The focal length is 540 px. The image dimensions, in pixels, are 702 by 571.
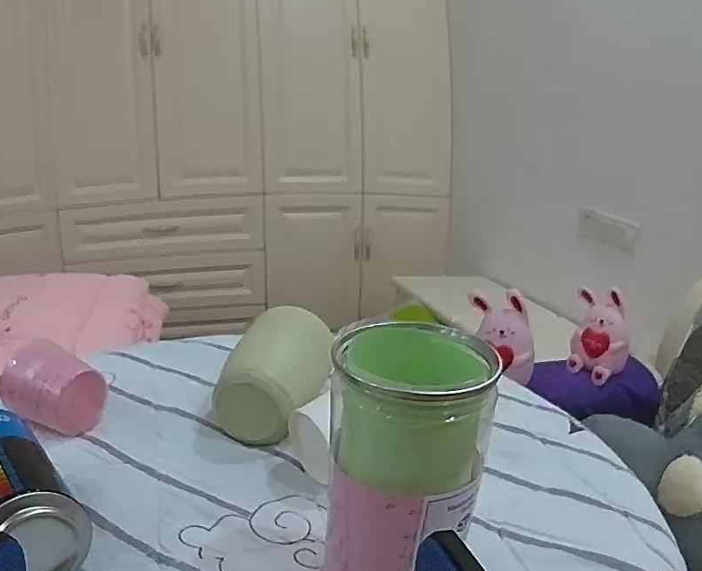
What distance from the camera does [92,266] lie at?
75.23 inches

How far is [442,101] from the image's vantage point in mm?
2192

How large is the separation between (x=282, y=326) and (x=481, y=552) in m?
0.229

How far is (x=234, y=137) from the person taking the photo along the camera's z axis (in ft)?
6.496

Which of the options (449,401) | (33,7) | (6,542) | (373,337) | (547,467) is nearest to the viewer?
(6,542)

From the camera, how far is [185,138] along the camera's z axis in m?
1.927

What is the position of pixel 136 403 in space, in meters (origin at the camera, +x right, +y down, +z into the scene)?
(-0.177, 0.096, 0.416)

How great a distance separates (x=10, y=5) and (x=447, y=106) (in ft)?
5.844

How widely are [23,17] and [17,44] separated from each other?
11.6 cm

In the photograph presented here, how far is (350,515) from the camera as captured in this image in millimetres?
206

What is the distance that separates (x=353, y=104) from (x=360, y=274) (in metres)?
0.697

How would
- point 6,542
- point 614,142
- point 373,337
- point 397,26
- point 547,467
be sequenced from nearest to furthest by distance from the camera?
point 6,542 → point 373,337 → point 547,467 → point 614,142 → point 397,26

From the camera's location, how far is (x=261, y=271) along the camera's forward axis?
212.1cm

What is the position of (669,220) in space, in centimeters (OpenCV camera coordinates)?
(79.4, -19.2, 116.9)

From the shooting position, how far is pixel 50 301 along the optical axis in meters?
1.211

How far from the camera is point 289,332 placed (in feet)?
1.370

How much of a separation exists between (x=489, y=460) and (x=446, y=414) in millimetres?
209

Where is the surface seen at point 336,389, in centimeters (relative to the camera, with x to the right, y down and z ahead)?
(-0.5, 3.9, 20.4)

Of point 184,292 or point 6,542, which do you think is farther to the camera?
point 184,292

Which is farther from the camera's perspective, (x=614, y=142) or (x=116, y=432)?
(x=614, y=142)

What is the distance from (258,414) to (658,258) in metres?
1.211

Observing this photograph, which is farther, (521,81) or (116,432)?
(521,81)

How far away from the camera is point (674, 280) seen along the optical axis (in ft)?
3.800
